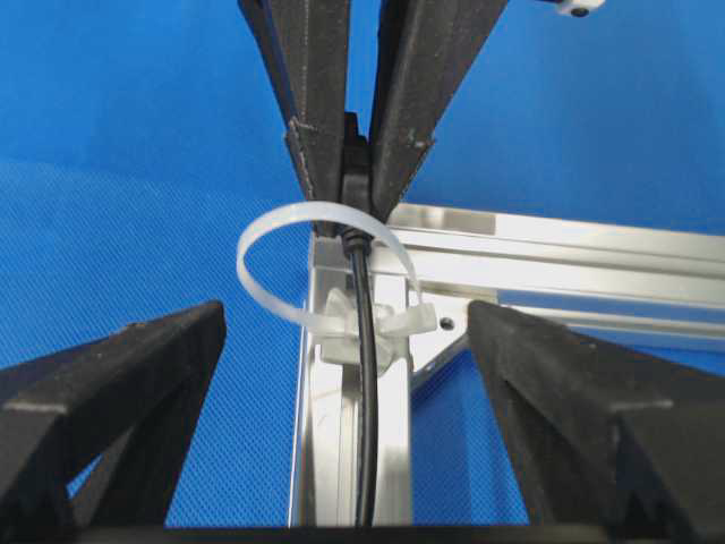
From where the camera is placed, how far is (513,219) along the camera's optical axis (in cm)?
23.6

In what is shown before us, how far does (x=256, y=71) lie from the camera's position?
0.307 metres

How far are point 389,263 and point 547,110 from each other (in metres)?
0.140

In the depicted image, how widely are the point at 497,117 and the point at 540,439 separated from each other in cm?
21.0

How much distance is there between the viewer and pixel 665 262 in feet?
0.772

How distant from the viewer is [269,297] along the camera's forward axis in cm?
18.6

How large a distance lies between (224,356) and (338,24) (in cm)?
12.7

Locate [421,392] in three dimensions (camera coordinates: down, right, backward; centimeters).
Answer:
(3.5, 2.0, -23.2)

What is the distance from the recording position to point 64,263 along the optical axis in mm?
242

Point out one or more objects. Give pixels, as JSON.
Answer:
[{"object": "wire", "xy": [368, 391]}]

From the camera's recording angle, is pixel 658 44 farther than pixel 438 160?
Yes

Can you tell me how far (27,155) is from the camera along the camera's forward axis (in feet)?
0.869

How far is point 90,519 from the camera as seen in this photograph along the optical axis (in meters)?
0.117

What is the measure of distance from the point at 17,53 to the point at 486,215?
0.653 ft

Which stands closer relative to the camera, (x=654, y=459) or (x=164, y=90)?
(x=654, y=459)

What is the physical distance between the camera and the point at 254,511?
0.674 ft

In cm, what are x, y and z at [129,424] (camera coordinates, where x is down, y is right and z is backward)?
(2.1, -3.4, -11.0)

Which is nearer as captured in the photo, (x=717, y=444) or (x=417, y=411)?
(x=717, y=444)
